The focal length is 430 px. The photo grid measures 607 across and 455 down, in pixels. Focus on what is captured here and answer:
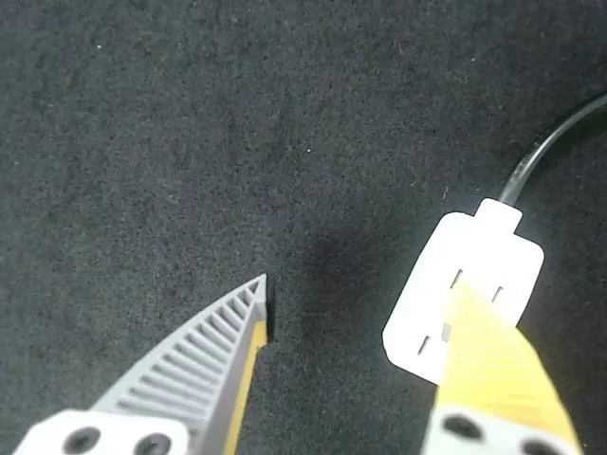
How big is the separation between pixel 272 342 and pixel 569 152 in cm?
11.3

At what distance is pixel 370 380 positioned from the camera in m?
0.15

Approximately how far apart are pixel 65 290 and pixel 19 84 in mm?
71

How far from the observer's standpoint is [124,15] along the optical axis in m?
0.14

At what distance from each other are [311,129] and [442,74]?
0.04 meters

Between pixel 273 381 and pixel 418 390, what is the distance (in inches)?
1.92

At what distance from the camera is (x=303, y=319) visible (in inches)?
5.71

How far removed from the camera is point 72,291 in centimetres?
14.9

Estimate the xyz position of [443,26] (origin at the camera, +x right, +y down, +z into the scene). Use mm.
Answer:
(47, -61, 135)

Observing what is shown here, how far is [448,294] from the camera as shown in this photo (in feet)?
0.39

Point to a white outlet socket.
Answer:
(437, 271)

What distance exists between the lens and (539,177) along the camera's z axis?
0.14m

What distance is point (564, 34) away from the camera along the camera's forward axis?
0.13 m

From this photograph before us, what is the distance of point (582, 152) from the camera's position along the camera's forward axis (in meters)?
0.14

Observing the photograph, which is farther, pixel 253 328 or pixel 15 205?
pixel 15 205

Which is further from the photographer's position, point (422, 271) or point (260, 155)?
point (260, 155)

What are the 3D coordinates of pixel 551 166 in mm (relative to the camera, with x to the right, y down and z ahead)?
(81, -18, 137)
